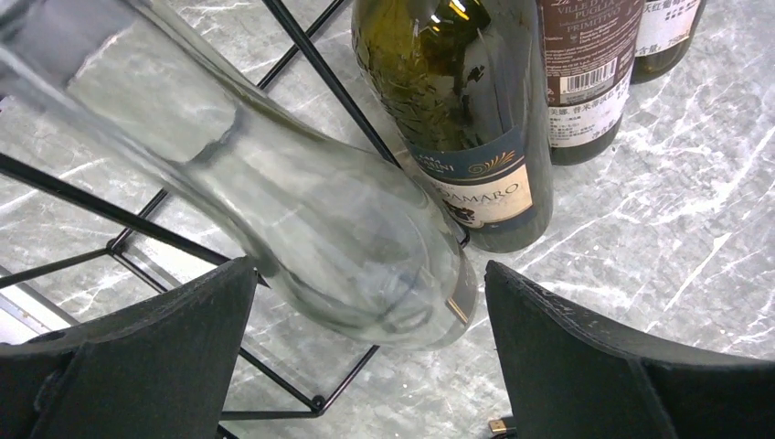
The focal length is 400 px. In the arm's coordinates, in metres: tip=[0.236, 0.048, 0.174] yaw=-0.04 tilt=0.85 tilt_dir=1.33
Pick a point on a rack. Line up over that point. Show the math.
Rack: at (30, 176)
Going straight down, the gripper lands at: (361, 259)
Gap right in the picture: about -0.097 m
Gap up in the picture: about 0.031 m
Picture right, in the arm's axes = (cos(yaw), sin(yaw)) = (cos(-0.04), sin(-0.04)) = (0.999, -0.040)
Picture up, in the arm's axes = (-sin(yaw), cos(yaw)) = (0.040, 0.999)
Move = gap right * picture right + gap up * picture up = -0.097 * (0.999, -0.040) + 0.031 * (0.040, 0.999) = (-0.096, 0.035) m
Goal = tip + move = (0.236, 0.048) + (-0.096, 0.035) = (0.140, 0.083) m
Distance to move = sqrt((-0.096)^2 + 0.035^2) = 0.102 m
Lined up already (within 0.02 m)? 0.102 >= 0.02, so no
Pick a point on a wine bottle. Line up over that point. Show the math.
Wine bottle: at (657, 22)
Going straight down, the gripper lands at: (361, 259)
Gap right in the picture: about 0.196 m
Gap up in the picture: about 0.140 m
Picture right, in the arm's axes = (cos(yaw), sin(yaw)) = (cos(-0.04), sin(-0.04)) = (0.999, -0.040)
Picture up, in the arm's axes = (-sin(yaw), cos(yaw)) = (0.040, 0.999)
Move = gap right * picture right + gap up * picture up = 0.196 * (0.999, -0.040) + 0.140 * (0.040, 0.999) = (0.201, 0.132) m
Goal = tip + move = (0.236, 0.048) + (0.201, 0.132) = (0.437, 0.180) m
Distance to move = sqrt(0.201^2 + 0.132^2) = 0.240 m
Lined up already (within 0.02 m)? 0.240 >= 0.02, so no
